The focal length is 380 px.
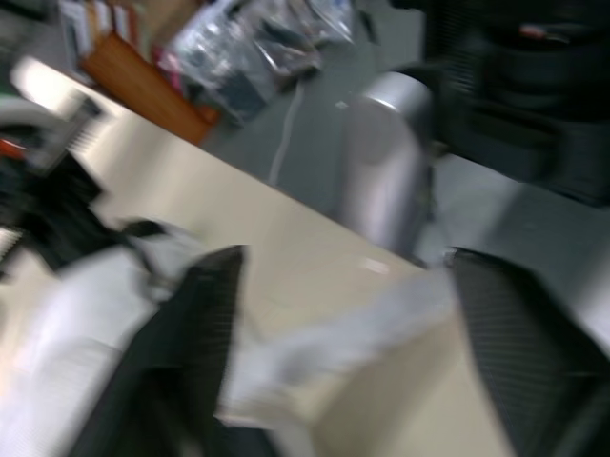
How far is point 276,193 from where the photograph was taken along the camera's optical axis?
201 millimetres

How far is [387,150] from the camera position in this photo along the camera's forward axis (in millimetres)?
365

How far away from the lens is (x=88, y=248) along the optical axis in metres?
0.163

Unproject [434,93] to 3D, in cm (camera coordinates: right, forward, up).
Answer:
(11.1, 32.8, 11.8)

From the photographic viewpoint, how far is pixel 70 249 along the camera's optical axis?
0.533 ft

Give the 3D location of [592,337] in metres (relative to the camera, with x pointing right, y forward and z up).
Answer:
(0.049, 0.064, -0.019)

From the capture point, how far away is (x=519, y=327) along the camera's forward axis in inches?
2.73

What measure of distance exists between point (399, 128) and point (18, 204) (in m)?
0.295

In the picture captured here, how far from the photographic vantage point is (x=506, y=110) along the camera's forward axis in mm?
257

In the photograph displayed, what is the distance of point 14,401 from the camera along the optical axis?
11.8cm

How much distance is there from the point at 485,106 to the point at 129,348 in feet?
0.916

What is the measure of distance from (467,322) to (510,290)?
0.022 metres

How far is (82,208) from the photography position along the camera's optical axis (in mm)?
176

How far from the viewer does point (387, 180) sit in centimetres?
37.2

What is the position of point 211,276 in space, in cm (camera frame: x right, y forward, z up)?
(-2.0, 7.8, -1.0)
